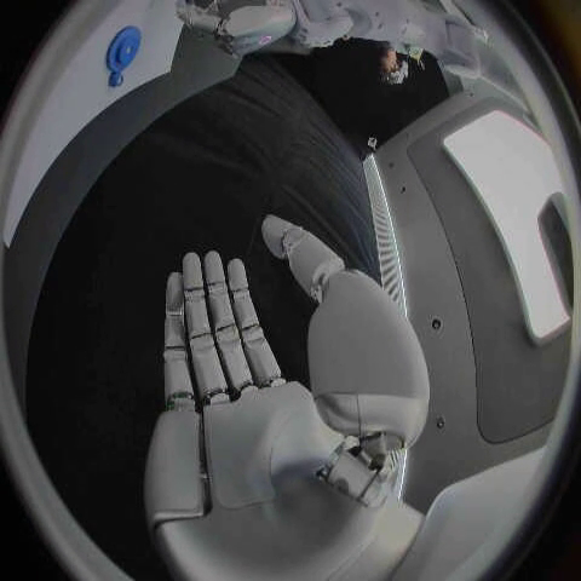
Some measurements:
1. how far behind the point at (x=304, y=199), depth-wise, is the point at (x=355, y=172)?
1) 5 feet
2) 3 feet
2)
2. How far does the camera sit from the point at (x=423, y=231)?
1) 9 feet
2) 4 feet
2)
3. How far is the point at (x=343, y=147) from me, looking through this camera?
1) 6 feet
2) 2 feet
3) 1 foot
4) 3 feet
1)
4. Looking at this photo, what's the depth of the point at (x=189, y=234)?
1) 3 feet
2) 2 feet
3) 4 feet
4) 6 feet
2)
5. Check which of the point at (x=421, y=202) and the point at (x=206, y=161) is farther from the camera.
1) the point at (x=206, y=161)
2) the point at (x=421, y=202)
2)
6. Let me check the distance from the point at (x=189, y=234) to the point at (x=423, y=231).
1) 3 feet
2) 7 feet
2)
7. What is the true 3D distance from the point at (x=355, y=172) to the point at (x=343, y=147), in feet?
1 foot
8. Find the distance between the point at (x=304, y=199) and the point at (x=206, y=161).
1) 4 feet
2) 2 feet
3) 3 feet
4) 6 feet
2)
